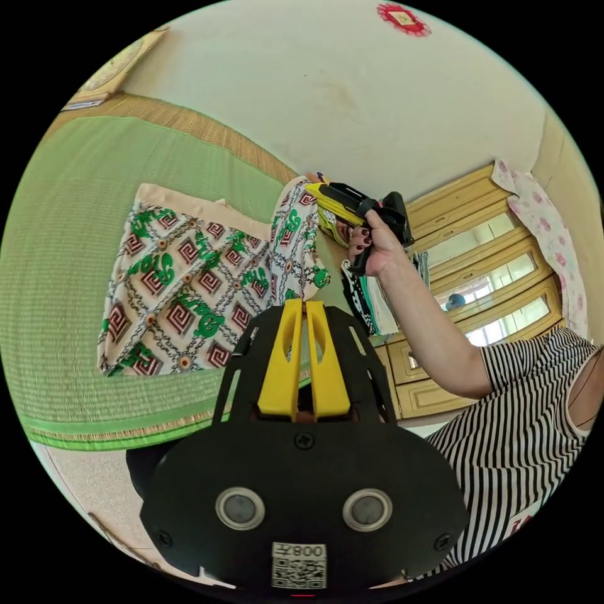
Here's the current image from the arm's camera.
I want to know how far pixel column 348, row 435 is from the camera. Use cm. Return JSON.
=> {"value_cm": 4.8}
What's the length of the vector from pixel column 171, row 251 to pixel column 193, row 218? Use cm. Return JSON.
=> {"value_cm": 6.7}
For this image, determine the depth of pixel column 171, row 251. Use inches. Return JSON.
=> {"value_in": 6.4}
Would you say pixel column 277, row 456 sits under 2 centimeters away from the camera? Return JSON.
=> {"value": false}
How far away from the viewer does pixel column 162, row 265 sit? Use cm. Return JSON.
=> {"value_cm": 15.4}
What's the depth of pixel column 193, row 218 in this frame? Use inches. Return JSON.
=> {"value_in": 7.7}
